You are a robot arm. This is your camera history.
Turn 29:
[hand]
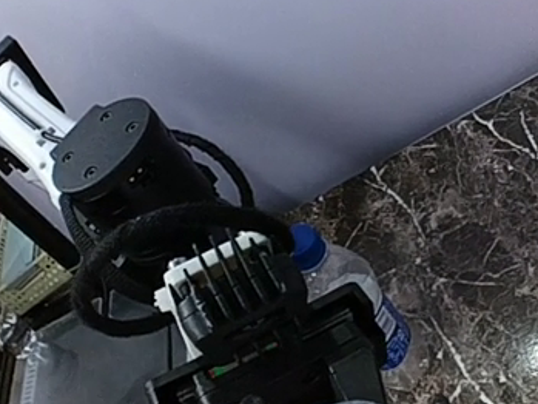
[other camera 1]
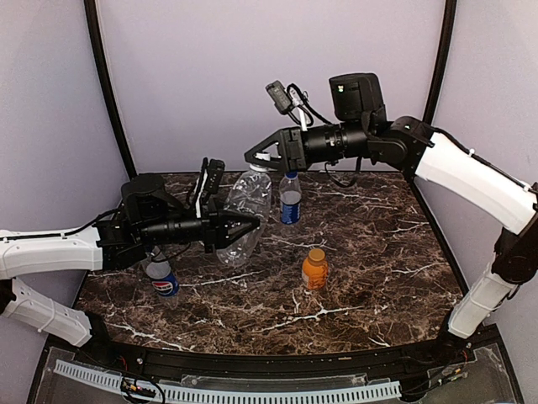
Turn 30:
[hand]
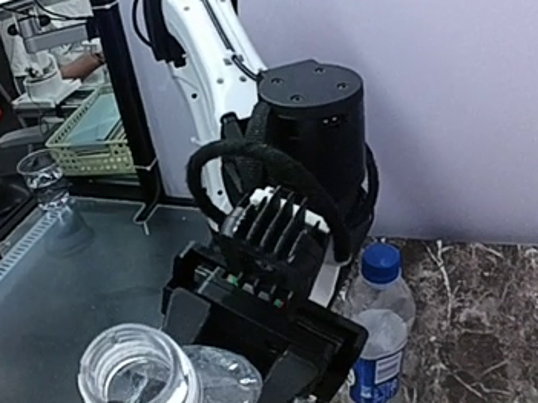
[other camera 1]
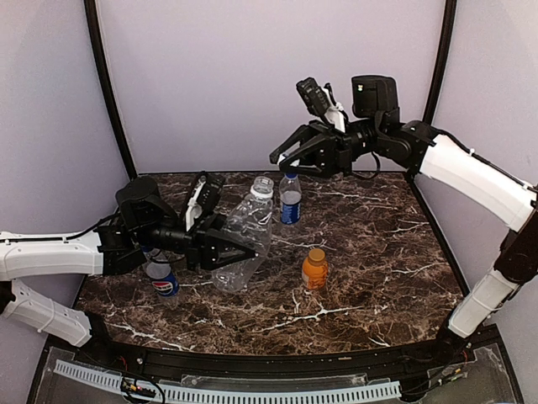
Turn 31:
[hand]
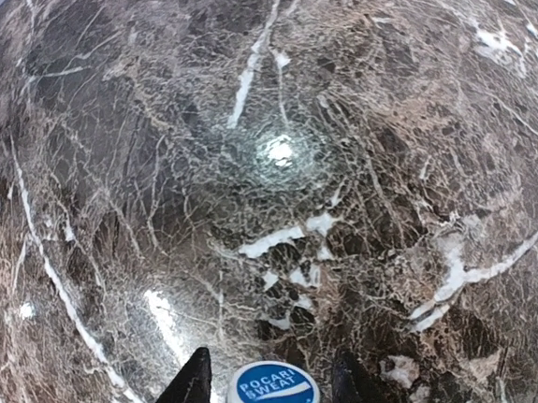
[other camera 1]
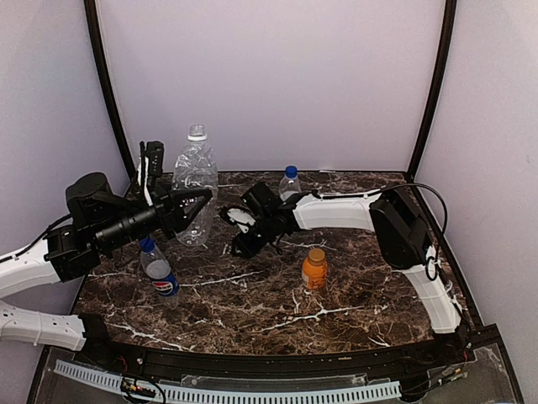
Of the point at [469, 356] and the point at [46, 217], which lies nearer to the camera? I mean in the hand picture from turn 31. the point at [469, 356]
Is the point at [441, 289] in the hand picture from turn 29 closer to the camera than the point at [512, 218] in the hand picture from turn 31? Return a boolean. false
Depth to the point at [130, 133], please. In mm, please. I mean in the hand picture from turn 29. 222 mm
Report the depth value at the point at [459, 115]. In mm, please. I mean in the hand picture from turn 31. 119 mm
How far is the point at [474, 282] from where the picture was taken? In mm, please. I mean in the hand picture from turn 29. 528 mm
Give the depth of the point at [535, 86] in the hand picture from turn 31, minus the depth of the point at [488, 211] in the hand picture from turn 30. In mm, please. -625 mm
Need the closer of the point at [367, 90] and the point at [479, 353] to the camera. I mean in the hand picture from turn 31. the point at [479, 353]
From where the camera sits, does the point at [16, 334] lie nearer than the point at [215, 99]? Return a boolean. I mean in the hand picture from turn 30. false
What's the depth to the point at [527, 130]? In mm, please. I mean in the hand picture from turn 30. 656 mm
